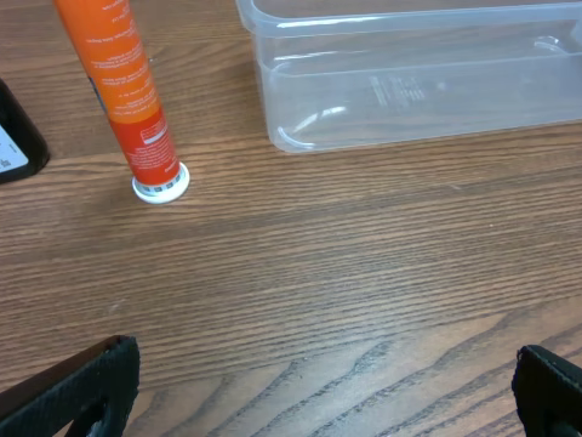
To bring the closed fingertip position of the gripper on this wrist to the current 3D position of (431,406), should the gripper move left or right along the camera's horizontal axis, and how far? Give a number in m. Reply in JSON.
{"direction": "right", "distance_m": 0.058}

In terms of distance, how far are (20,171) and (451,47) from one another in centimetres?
27.0

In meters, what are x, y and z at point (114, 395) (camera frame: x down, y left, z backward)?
(0.038, 0.038, -0.089)

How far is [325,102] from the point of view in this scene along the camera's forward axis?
235mm

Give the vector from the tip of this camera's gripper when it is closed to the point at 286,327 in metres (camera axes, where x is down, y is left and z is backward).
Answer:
(0.022, 0.009, -0.108)

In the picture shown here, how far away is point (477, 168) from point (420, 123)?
0.051 meters

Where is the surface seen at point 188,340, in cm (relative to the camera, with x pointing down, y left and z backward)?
(6.1, 5.1, -20.1)

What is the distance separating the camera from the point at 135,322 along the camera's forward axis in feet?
0.679

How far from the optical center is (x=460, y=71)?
0.753ft

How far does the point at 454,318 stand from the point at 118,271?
0.184m

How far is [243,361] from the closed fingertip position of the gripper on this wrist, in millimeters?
110

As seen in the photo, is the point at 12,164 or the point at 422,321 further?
the point at 12,164

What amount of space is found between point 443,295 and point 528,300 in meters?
0.048

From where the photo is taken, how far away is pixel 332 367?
0.626 ft

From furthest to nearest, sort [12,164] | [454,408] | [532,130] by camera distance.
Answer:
[532,130], [12,164], [454,408]

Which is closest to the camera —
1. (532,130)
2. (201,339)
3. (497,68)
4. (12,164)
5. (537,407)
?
(537,407)

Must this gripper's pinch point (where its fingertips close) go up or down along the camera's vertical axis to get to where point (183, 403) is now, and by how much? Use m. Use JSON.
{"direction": "down", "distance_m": 0.051}

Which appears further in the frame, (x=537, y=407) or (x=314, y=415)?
(x=314, y=415)

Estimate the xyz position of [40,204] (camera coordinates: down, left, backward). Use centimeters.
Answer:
(-0.8, 15.2, -25.2)

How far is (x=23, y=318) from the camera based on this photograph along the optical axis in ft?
0.690

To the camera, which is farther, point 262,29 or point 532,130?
point 532,130

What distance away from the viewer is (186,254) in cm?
22.9

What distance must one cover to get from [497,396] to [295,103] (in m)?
0.188

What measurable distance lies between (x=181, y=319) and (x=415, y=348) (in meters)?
0.120

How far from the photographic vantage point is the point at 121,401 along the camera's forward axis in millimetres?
92

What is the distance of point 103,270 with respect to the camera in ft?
0.738

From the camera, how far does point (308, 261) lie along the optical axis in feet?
0.737
